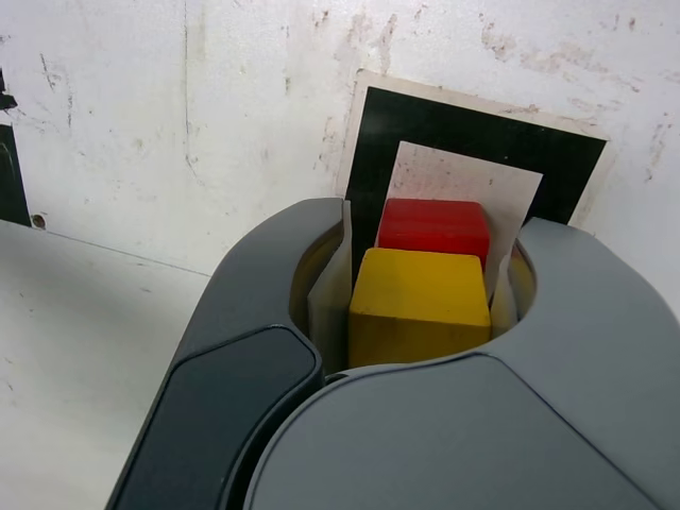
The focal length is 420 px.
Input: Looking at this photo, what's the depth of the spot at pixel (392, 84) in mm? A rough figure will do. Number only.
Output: 167
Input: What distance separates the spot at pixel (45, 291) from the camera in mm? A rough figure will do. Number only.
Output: 251
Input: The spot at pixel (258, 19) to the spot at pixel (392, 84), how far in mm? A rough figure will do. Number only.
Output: 60
